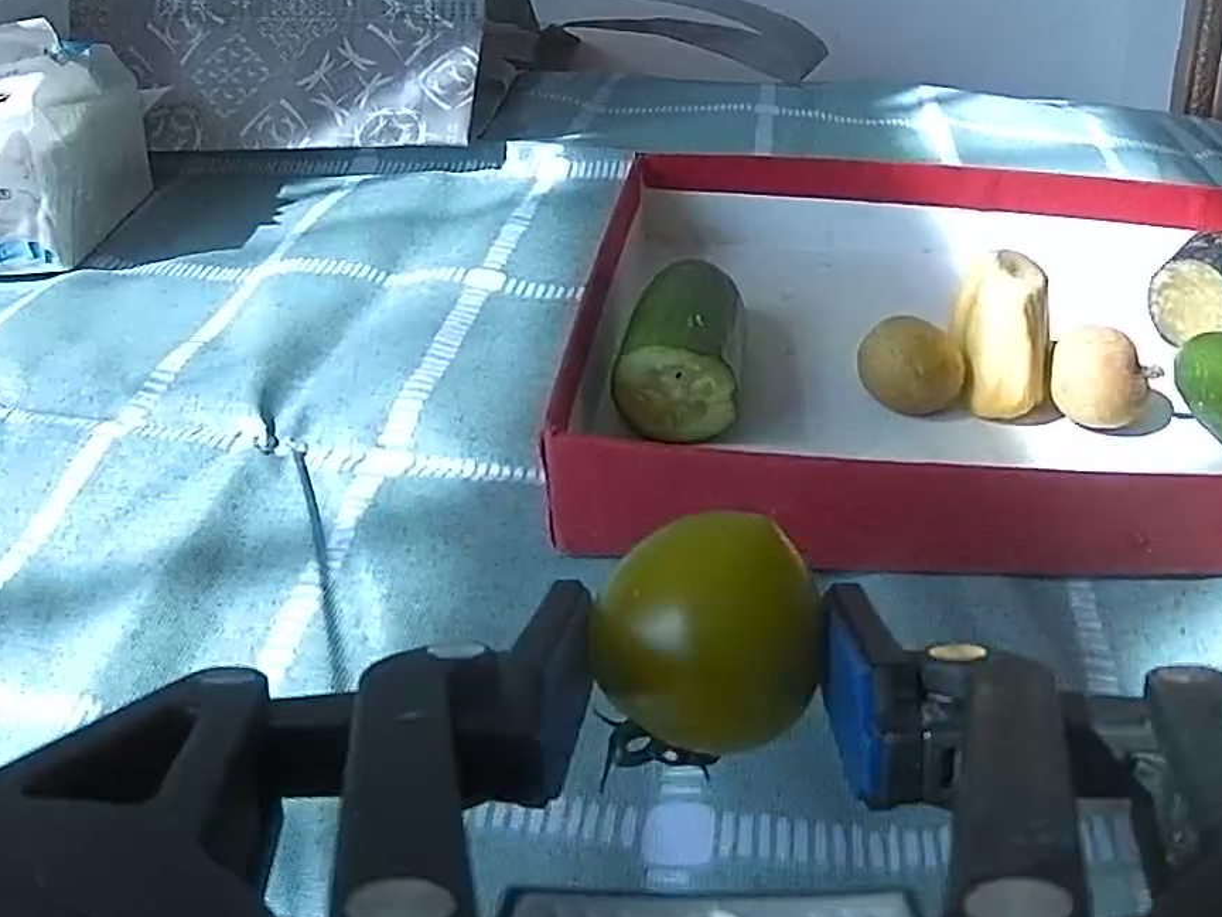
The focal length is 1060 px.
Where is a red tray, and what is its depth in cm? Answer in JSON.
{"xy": [850, 512], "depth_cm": 23.0}
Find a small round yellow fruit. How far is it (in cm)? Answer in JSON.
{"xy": [912, 365], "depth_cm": 28.4}
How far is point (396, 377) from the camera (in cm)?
30.7
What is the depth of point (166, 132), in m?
0.44
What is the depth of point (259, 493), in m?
0.25
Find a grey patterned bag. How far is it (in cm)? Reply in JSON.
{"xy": [268, 14], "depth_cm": 44.4}
